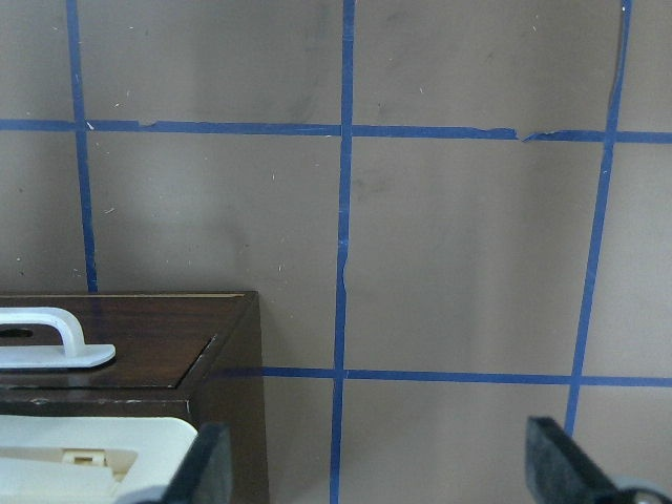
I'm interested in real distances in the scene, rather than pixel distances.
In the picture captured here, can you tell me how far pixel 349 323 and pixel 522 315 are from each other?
0.170 m

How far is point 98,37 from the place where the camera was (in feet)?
1.406

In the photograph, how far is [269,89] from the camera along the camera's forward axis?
0.436 m

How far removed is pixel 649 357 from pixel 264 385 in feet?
1.272

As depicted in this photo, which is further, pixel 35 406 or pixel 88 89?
pixel 88 89

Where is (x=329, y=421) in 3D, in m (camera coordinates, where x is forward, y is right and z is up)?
(0.504, -0.009, -0.174)

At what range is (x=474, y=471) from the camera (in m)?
0.514

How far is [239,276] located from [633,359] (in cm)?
39.9

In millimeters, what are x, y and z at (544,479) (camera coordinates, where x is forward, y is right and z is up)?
(131, 56, -61)

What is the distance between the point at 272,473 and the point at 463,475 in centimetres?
20.2

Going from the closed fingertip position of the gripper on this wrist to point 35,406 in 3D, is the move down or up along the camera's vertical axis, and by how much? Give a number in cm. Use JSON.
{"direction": "down", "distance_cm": 2.7}

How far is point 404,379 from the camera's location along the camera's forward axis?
49.3cm

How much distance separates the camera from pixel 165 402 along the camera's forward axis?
0.267 meters

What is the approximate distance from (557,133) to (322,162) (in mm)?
213

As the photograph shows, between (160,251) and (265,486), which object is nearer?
(160,251)

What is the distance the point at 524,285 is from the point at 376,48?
0.260 m

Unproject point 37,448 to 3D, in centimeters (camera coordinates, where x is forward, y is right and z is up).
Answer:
(24.4, -15.1, -9.8)

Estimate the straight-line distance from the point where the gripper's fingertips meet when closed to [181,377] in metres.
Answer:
0.176

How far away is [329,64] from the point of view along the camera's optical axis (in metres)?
0.431

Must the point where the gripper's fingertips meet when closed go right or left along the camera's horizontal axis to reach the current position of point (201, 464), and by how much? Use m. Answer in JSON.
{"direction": "left", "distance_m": 0.046}

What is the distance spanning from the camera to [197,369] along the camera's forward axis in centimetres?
30.9

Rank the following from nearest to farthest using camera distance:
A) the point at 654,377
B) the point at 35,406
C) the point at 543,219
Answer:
the point at 35,406
the point at 543,219
the point at 654,377

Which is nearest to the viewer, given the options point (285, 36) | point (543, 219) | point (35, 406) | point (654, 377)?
point (35, 406)

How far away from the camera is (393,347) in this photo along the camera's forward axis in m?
0.486

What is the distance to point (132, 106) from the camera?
44.1 cm

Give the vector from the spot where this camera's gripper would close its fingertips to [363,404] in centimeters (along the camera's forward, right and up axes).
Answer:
(33.9, 1.5, -9.7)

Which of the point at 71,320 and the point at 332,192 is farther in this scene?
the point at 332,192
